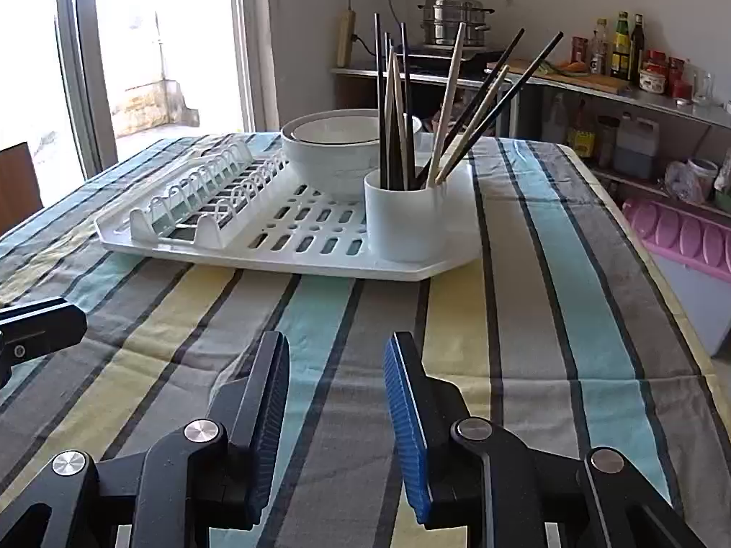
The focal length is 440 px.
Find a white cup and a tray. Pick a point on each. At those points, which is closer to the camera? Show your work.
White cup: at (406, 221), depth ~ 33.9 cm
Tray: at (250, 230), depth ~ 43.1 cm
Compare the depths: 33.9 < 43.1
Closer: white cup
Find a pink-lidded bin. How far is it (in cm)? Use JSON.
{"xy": [706, 260], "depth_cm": 95.3}
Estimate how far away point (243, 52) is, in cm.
151.7
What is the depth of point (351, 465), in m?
0.206
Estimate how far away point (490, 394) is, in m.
0.240
